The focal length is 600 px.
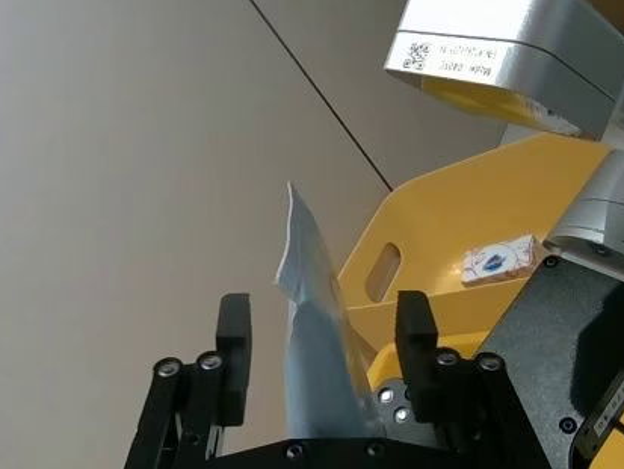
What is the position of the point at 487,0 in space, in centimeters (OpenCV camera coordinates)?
(3.7, -4.9, 12.3)

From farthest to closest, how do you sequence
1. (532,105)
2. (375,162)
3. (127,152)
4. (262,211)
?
(375,162), (262,211), (127,152), (532,105)

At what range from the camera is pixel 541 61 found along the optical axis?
4.58 inches

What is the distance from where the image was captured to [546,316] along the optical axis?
0.210 metres

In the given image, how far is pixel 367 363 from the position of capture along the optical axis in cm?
59.1

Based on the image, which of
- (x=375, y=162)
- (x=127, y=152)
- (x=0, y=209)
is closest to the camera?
(x=0, y=209)

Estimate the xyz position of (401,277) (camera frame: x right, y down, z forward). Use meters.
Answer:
(0.097, 0.046, 0.656)

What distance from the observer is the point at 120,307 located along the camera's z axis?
436 mm

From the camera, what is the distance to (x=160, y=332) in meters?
0.454

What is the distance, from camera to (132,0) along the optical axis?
49.3cm

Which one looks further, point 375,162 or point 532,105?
point 375,162

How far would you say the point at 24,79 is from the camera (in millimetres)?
419

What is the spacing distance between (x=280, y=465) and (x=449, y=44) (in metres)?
0.096

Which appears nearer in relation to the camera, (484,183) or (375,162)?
(484,183)

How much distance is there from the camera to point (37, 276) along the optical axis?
1.313 feet

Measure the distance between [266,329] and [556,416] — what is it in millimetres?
356

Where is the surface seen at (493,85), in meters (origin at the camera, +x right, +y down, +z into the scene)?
(0.036, -0.030, 0.119)

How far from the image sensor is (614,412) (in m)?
0.193

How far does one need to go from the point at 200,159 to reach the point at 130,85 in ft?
0.274

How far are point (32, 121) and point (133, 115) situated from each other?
82 millimetres

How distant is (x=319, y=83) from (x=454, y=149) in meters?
0.244

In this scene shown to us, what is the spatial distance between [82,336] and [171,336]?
7.0cm

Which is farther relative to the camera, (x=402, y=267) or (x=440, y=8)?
(x=402, y=267)
